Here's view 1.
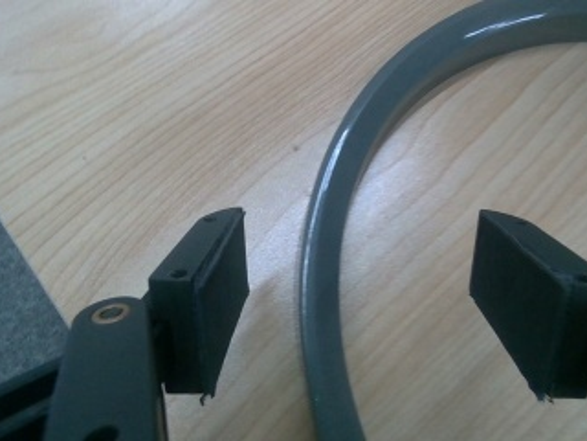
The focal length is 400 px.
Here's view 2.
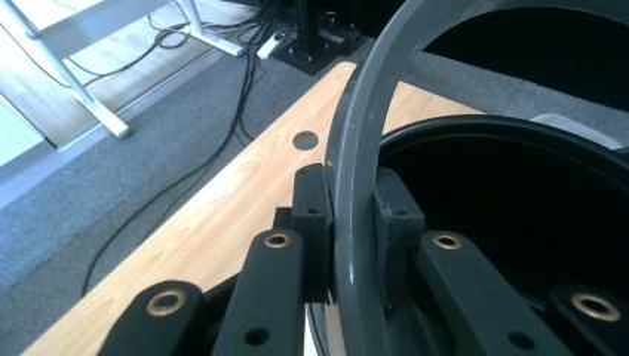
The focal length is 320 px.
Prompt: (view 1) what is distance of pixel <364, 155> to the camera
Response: 0.137 meters

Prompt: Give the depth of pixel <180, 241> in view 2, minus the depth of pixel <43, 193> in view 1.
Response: 0.365 meters

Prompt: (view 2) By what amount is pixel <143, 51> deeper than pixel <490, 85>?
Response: 0.386 meters

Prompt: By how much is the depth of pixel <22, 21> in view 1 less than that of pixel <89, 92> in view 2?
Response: 1.562 meters

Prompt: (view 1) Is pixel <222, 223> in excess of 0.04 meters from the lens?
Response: yes

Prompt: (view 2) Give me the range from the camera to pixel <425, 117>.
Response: 0.620 meters

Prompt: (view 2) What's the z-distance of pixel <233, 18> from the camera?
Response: 2.051 meters

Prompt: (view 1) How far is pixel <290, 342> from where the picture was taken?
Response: 0.128 meters

